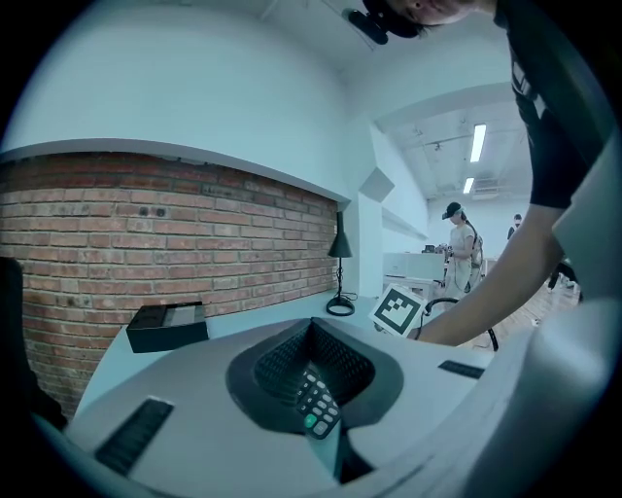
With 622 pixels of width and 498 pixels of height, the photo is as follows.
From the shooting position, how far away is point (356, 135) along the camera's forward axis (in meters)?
0.93

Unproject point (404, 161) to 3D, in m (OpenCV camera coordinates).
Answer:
(1.884, -1.721, 2.426)

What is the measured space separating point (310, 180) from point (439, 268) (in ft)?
4.30

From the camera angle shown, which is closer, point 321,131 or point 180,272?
point 180,272

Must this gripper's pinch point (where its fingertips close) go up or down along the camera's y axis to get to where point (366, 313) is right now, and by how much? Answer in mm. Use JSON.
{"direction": "down", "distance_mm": 260}

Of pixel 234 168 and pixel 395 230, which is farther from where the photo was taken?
pixel 395 230

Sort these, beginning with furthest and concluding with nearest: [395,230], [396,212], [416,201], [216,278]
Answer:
[416,201] → [395,230] → [396,212] → [216,278]

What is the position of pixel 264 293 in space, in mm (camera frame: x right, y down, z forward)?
(-236, 235, 706)

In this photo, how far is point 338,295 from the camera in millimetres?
784

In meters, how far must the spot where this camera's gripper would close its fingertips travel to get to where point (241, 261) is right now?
0.62

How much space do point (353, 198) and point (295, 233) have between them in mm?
487

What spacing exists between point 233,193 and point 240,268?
0.35 meters

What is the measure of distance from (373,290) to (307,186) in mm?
908

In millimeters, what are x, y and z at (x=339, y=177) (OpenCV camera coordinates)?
(189, -467, 921)

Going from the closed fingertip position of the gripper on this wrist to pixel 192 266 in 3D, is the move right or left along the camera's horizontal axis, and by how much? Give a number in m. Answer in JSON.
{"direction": "left", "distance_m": 0.483}

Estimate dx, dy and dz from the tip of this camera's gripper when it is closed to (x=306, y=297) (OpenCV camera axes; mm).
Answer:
(-38, 256, 765)

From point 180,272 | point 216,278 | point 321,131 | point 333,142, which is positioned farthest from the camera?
point 333,142

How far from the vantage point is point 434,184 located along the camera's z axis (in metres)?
3.40

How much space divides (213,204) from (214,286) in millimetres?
349

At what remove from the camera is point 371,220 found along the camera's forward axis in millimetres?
1086

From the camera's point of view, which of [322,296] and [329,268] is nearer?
[322,296]

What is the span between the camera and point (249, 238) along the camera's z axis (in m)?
0.66

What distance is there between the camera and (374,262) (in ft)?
3.61

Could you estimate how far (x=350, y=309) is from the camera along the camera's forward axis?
0.68 m

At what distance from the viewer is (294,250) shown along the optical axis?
2.752 feet

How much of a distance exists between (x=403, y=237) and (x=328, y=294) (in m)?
2.33

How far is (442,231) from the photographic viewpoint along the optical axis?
12.678ft
